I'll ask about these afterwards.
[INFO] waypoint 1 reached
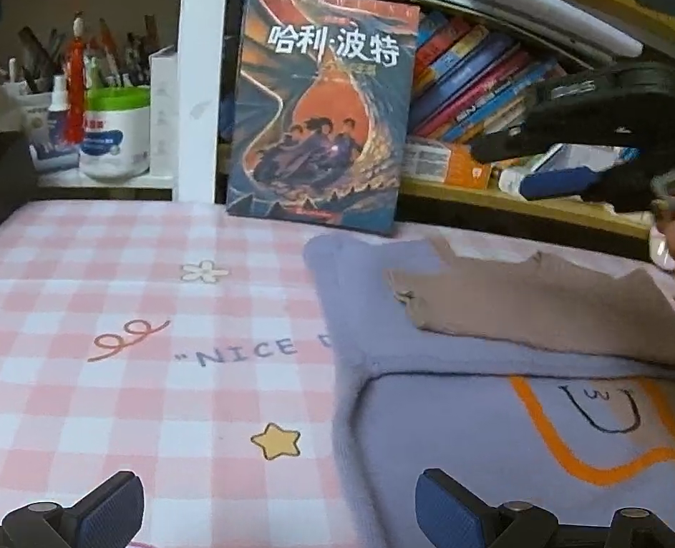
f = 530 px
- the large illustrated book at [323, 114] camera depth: 0.499 m
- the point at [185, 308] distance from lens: 0.361 m
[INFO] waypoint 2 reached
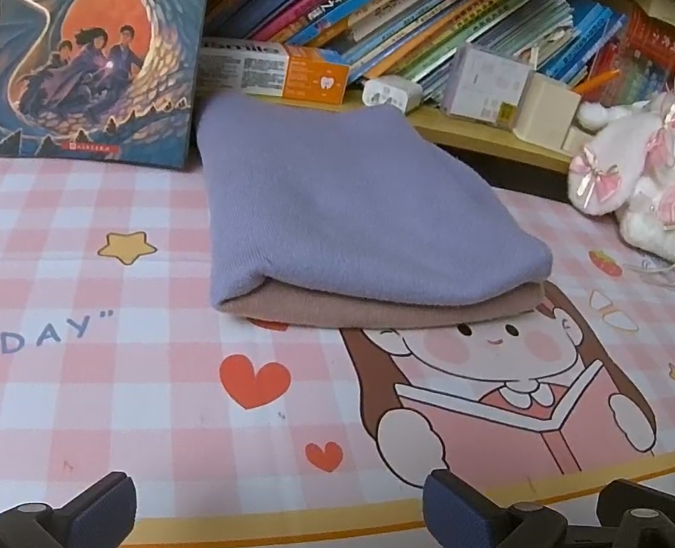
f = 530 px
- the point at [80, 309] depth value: 0.256 m
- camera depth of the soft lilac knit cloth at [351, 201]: 0.325 m
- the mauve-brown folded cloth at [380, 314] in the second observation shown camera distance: 0.287 m
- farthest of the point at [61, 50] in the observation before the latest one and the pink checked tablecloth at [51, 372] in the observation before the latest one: the point at [61, 50] in the observation before the latest one
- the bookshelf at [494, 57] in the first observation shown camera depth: 0.599 m
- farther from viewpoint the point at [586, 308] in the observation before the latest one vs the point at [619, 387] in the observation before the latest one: the point at [586, 308] in the observation before the latest one
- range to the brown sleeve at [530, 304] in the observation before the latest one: 0.417 m
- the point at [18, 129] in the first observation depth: 0.560 m
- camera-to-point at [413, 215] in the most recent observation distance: 0.326 m
